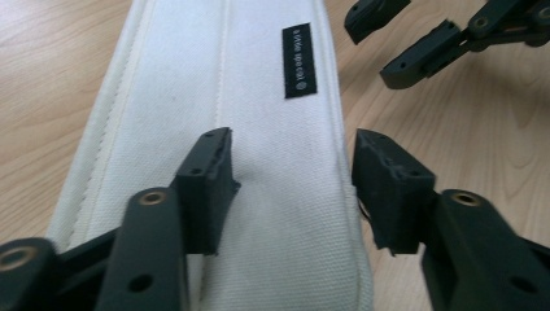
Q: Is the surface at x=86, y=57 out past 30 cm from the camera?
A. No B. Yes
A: A
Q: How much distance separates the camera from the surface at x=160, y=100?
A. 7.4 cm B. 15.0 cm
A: B
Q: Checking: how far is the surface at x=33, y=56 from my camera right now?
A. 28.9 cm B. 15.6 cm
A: B
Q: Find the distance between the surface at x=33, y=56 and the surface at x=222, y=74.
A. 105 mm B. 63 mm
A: A
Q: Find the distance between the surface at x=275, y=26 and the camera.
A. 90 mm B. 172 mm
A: B
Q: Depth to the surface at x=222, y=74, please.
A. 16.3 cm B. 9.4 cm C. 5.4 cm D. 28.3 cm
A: A
